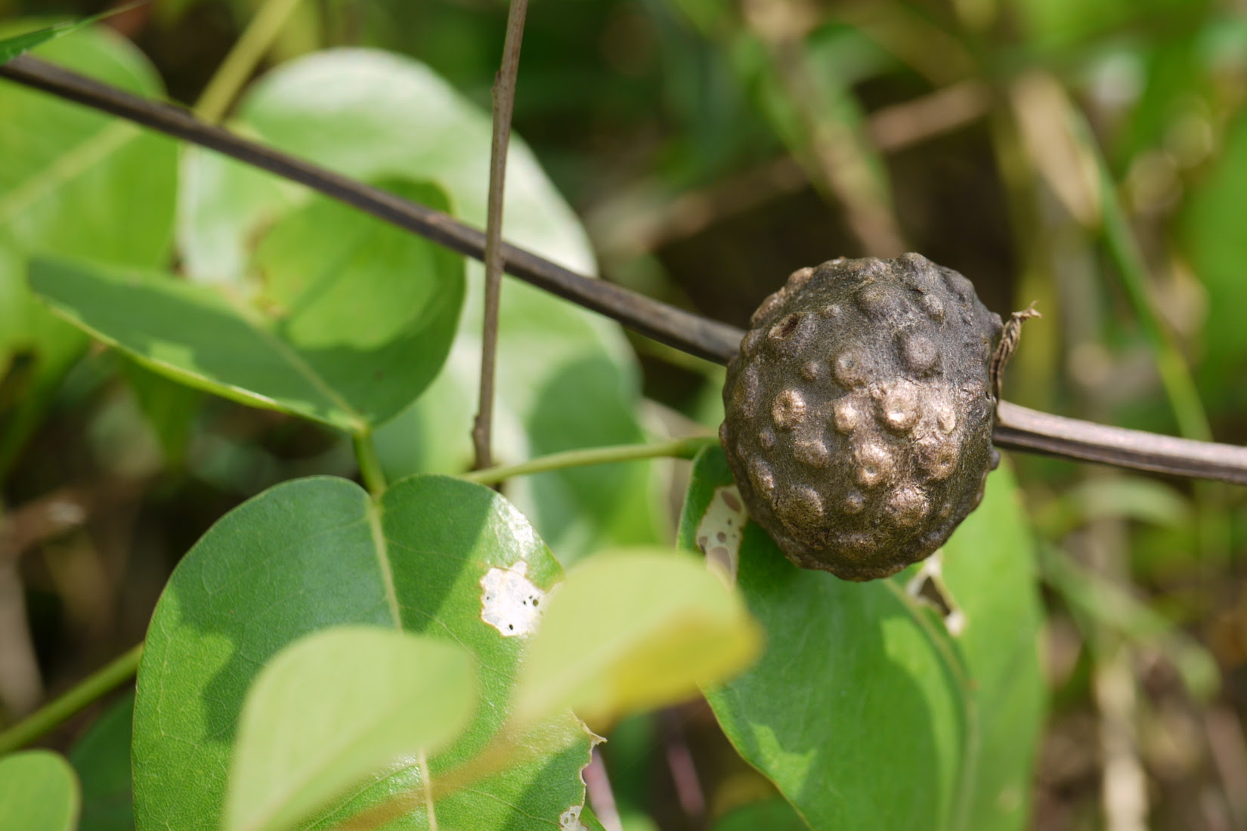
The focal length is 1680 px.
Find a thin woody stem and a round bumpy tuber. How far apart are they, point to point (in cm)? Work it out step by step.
Thin woody stem: pixel (497, 189), depth ≈ 12.9 cm
Round bumpy tuber: pixel (862, 412), depth ≈ 12.5 cm
Difference across the image ≈ 3.2 cm
Depth difference = 12.9 - 12.5 = 0.4 cm
Straight-line distance = sqrt(difference across the image^2 + depth difference^2) = sqrt(3.2^2 + 0.4^2) = 3.2 cm
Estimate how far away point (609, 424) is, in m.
0.185
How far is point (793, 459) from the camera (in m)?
0.126
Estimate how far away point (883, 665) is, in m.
0.144
